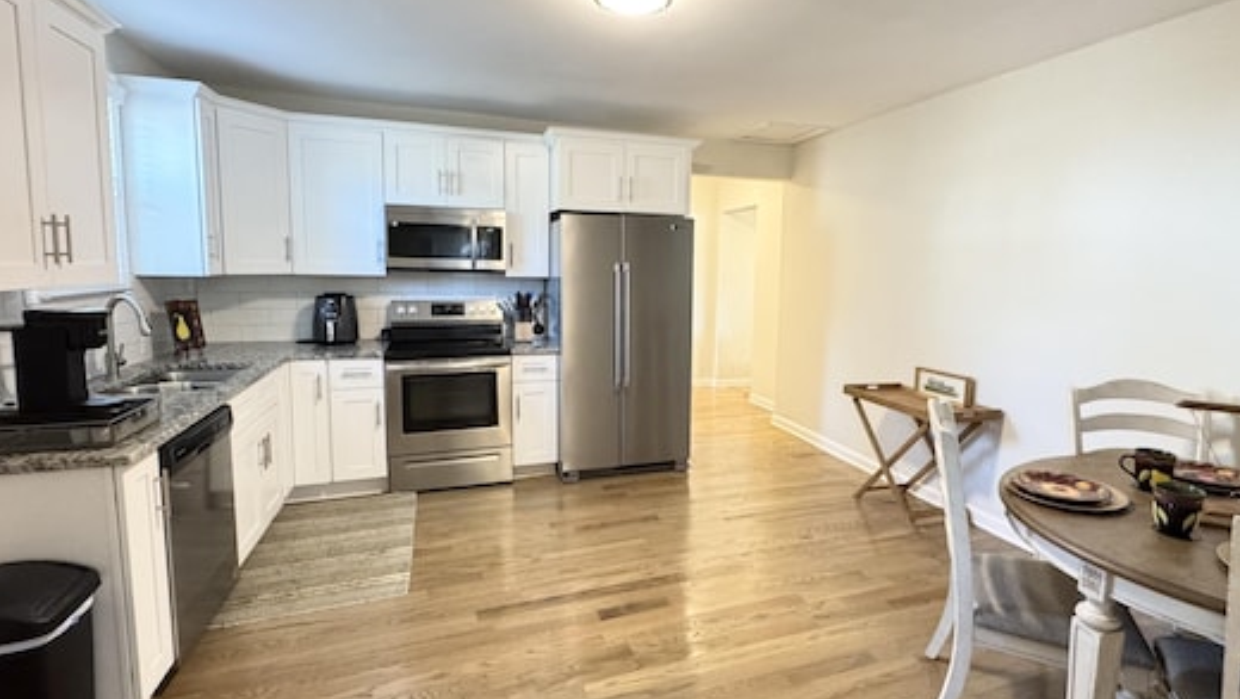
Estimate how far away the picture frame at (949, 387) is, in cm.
369.6
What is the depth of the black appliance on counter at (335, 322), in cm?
399.4
